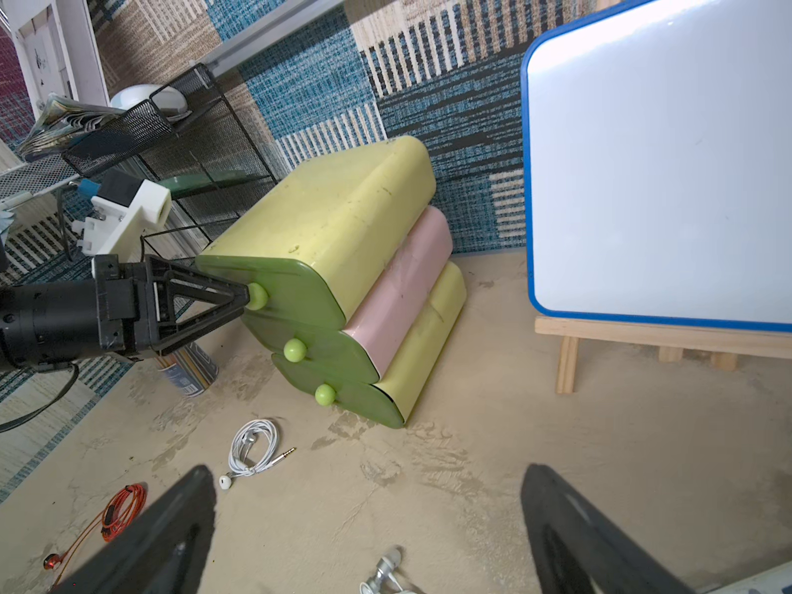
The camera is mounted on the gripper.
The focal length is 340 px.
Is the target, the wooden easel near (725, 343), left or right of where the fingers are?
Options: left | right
right
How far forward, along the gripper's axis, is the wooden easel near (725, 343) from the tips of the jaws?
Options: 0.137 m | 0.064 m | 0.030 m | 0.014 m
0.137 m
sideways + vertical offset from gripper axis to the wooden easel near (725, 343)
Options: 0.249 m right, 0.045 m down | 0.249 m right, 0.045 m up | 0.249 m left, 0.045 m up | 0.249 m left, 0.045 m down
0.249 m right, 0.045 m down
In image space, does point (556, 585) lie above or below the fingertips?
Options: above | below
below
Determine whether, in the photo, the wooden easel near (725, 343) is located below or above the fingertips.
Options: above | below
above
